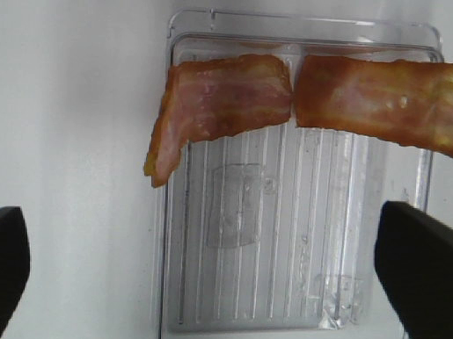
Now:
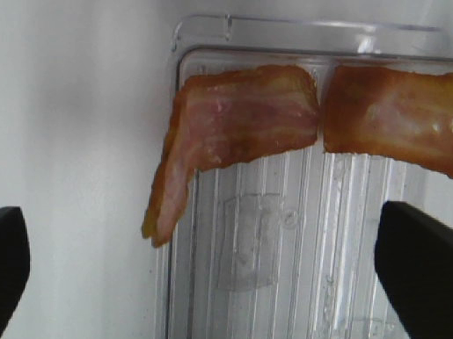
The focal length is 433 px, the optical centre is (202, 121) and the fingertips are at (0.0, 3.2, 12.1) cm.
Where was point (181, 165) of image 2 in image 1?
[175, 131]
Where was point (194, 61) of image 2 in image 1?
[187, 51]
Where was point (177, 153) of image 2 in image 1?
[172, 115]
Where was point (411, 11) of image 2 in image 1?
[369, 8]
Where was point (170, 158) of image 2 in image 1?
[165, 115]
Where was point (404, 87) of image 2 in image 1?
[363, 73]
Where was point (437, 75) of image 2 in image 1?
[389, 62]
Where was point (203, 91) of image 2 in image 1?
[194, 75]
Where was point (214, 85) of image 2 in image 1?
[203, 70]
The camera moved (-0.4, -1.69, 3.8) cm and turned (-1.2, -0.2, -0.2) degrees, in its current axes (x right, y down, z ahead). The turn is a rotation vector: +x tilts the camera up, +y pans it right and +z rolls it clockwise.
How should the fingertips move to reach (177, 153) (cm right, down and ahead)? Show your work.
In image 1: (172, 115)
Lens distortion: small
With the camera's turn undone = (172, 115) rotated by (1.2, 0.2, 0.2) degrees = (174, 106)
Shift in y = 106 - 153 = -47 px
Pixels from centre = 106 - 121 = -15 px
Depth = (focal length × move down - pixels from centre × move ahead) / shift = (433 × (-1.69) - (-15) × 3.8) / (-47) = (-731.77 - (-57)) / (-47) = -674.77 / (-47) = 14.4 cm
Right of the camera = (x - centre x) × depth / focal length = (177 - 202) × 14.4 / 433 = -0.8 cm
Down from the camera = (y - centre y) × depth / focal length = (153 - 121) × 14.4 / 433 = 1.1 cm
Offset = (right, down, depth) - fingertips = (-0.8, 1.1, 14.4) - (0.0, 3.2, 12.1) = (-0.8, -2.1, 2.3) cm
Between the fingers? no
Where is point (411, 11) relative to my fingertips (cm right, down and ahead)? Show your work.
In image 1: (369, 8)
Lens distortion: small
With the camera's turn undone = (369, 8) rotated by (1.2, 0.2, 0.2) degrees = (372, -1)
Shift in x = 372 - 411 = -39 px
Pixels from centre = 372 - 202 = 170 px
Depth = (focal length × move right - pixels from centre × move ahead) / shift = (433 × (-0.4) - 170 × 3.8) / (-39) = (-173.2 - 646) / (-39) = -819.2 / (-39) = 21.0 cm
Right of the camera ≈ 10.0 cm
Down from the camera ≈ -5.2 cm
Offset = (right, down, depth) - fingertips = (10.0, -5.2, 21.0) - (0.0, 3.2, 12.1) = (10.0, -8.4, 8.9) cm
Between the fingers? no
